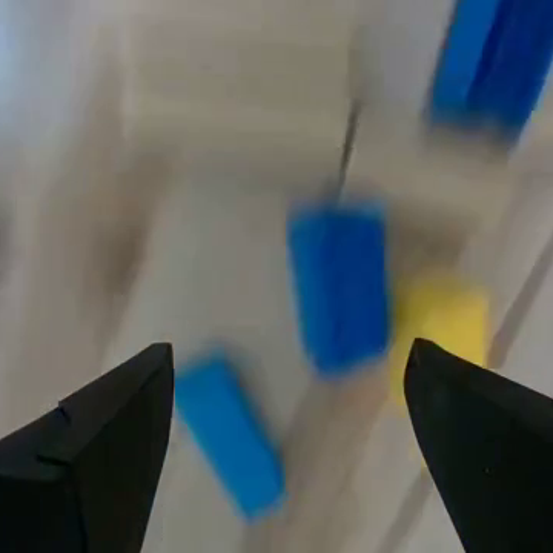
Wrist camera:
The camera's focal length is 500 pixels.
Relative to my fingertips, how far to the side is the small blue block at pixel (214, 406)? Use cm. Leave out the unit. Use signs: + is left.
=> +2.1
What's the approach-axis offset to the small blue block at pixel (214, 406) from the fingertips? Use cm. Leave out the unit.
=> 7.3
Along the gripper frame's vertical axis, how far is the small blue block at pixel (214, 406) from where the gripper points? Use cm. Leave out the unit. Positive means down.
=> +6.0
